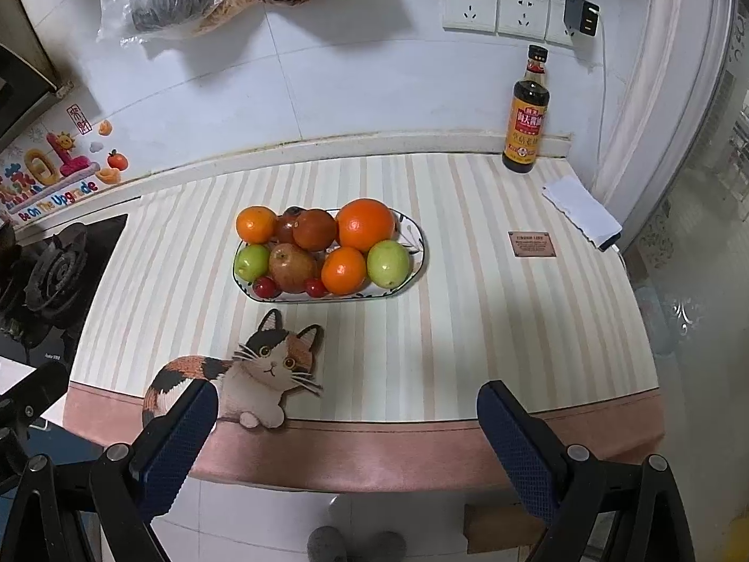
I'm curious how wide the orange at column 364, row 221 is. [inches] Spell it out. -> three inches
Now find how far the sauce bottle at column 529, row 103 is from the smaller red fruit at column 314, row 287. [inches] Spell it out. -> eighteen inches
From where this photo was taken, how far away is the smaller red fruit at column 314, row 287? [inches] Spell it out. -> seventeen inches
